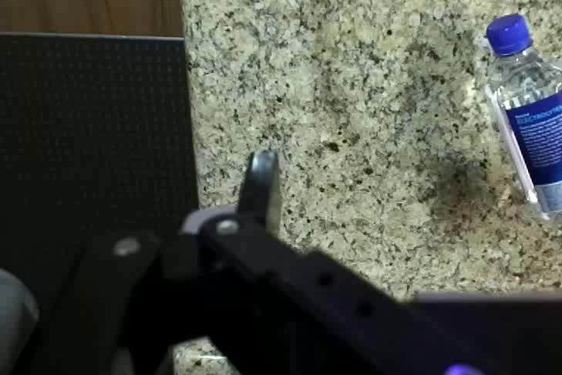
The real-world width of the blue cap seen at (509,39) is close to 2.9 cm.
